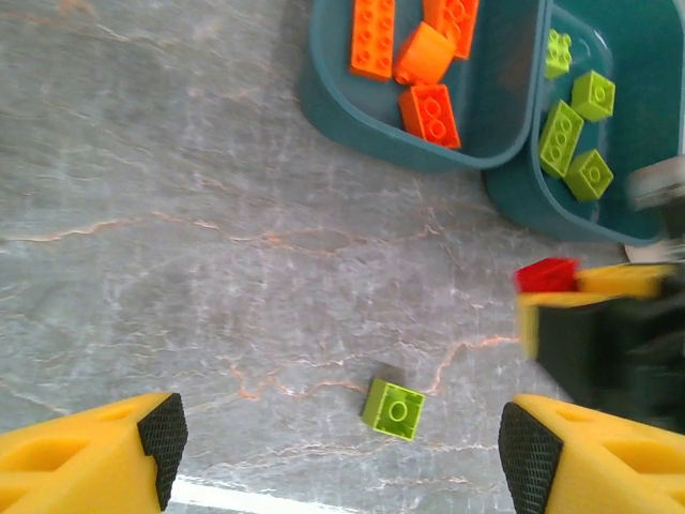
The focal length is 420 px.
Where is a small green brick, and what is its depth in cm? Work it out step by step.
Pixel: (393, 407)
Edge pixels: (367, 401), (418, 418)
Size in the image = sqrt((418 - 367)^2 + (418 - 401)^2) = 54 px
Real size ≈ 3.7 cm
Depth = focal length * real size / size in the image = 420 * 3.7 / 54 = 28.8 cm
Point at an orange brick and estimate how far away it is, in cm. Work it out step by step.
Pixel: (375, 15)
Edge pixels: (353, 38), (393, 40)
Size in the image = sqrt((393 - 353)^2 + (40 - 38)^2) = 40 px
Real size ≈ 3.1 cm
Depth = focal length * real size / size in the image = 420 * 3.1 / 40 = 32.5 cm
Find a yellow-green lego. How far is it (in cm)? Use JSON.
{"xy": [564, 123], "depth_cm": 38.1}
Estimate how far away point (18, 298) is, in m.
0.225
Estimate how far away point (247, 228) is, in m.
0.275
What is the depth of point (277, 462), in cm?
27.1
